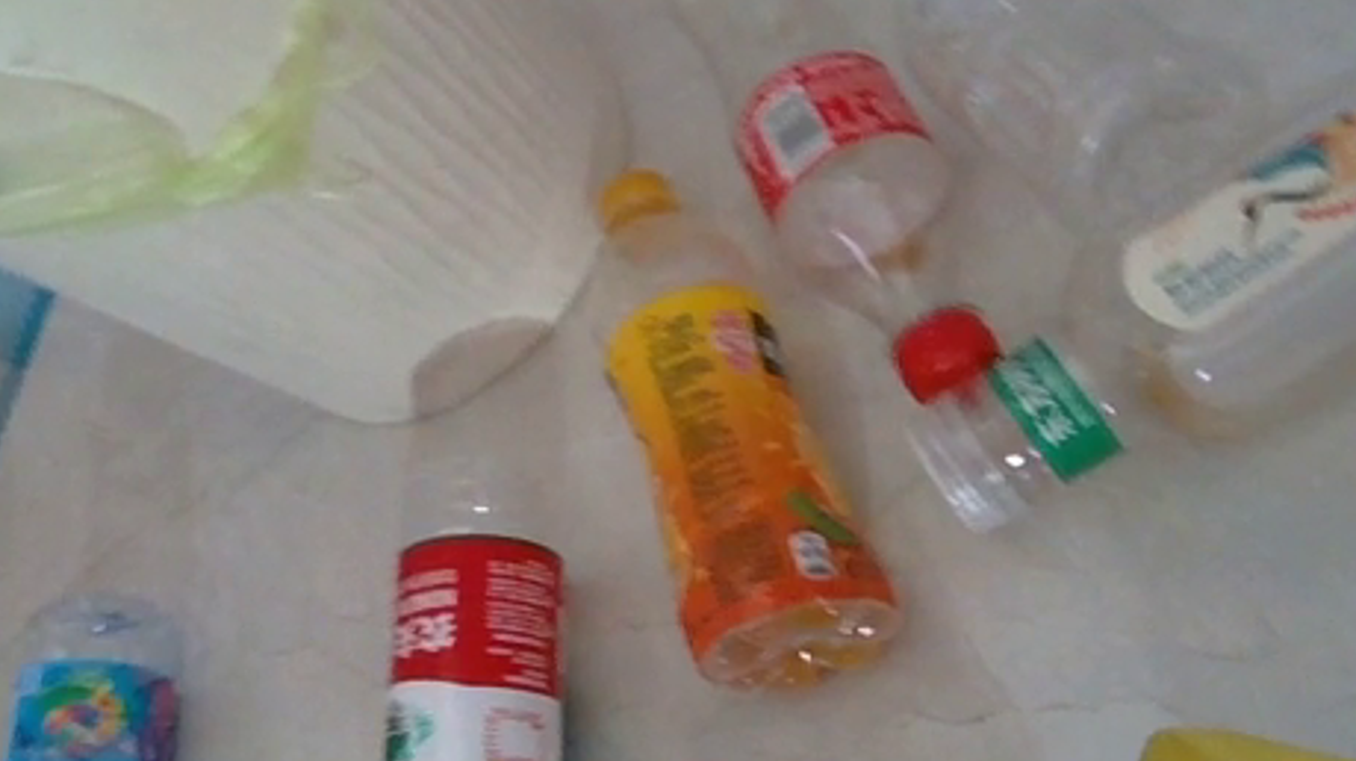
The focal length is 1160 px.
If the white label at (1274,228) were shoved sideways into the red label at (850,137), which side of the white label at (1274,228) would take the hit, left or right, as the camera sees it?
Left.
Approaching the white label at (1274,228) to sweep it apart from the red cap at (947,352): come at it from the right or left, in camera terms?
Left.
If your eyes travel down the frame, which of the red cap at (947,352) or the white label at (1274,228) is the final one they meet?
The red cap.
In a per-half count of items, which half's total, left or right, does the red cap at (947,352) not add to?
Left.
